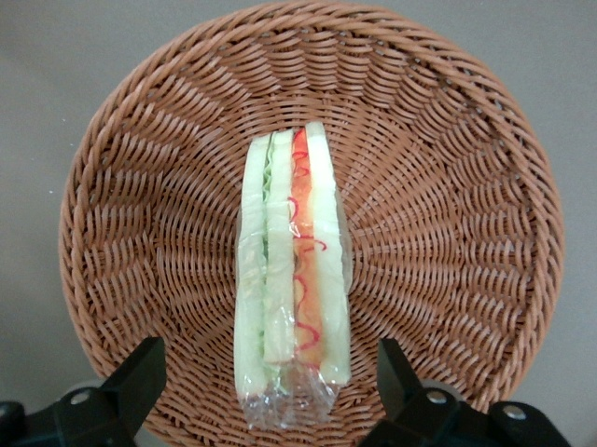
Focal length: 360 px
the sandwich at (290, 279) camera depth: 158 millimetres
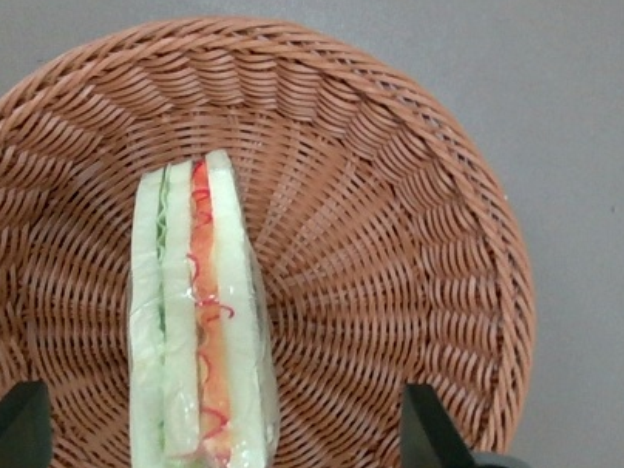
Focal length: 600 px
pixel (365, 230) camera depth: 319 millimetres
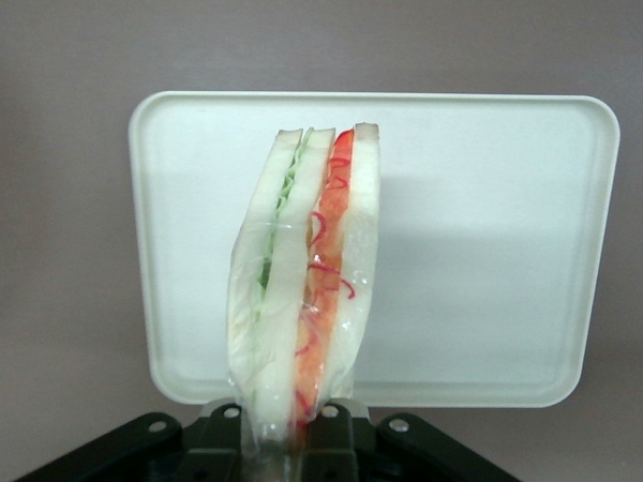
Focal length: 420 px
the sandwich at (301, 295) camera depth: 128 millimetres
